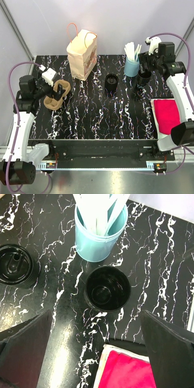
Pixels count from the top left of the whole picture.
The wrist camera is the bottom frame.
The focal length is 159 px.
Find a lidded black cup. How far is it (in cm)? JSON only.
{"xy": [13, 266], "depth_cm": 35.2}
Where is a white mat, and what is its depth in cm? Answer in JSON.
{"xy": [104, 356], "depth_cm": 40.4}
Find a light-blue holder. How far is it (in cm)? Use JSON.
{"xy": [95, 249], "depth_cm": 36.0}
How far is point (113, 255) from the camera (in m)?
0.46
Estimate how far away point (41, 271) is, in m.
0.43
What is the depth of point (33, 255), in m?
0.43
